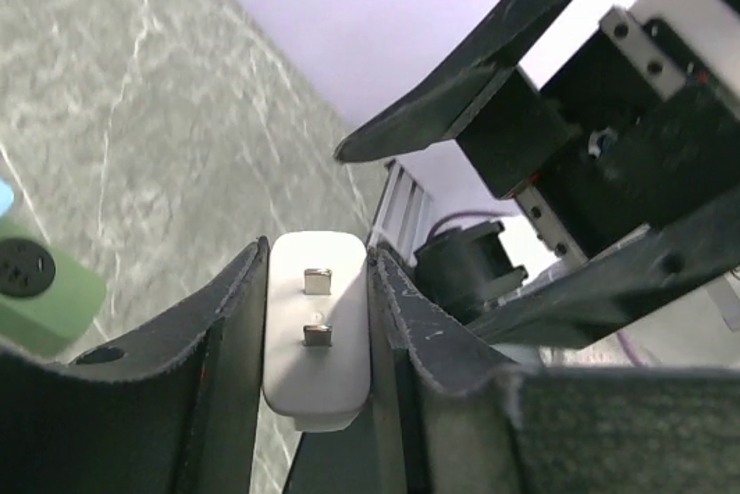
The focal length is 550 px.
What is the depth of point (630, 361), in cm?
80.3
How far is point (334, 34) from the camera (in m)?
0.722
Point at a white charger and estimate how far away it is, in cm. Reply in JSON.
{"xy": [315, 383], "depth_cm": 12.2}
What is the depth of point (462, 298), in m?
0.461
